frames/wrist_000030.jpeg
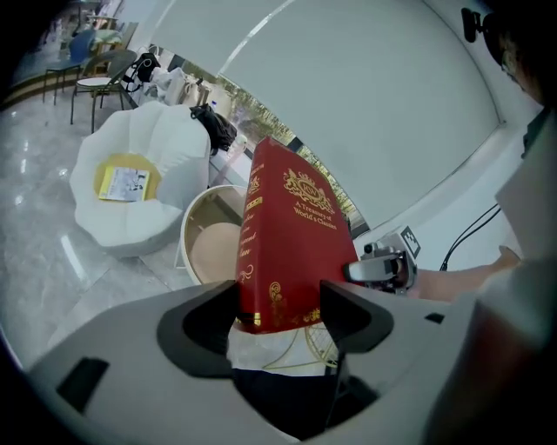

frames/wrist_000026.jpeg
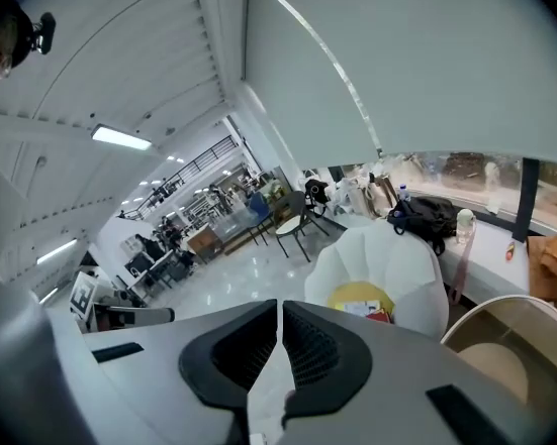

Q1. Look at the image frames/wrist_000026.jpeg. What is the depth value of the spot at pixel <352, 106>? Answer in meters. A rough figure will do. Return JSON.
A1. {"answer_m": 0.81}

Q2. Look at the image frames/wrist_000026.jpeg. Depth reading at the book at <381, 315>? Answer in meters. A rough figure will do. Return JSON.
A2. {"answer_m": 0.57}

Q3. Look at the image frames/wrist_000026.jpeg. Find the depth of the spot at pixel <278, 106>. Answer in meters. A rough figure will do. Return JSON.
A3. {"answer_m": 1.72}

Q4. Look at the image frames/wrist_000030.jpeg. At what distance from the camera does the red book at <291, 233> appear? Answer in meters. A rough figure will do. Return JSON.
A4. {"answer_m": 0.11}

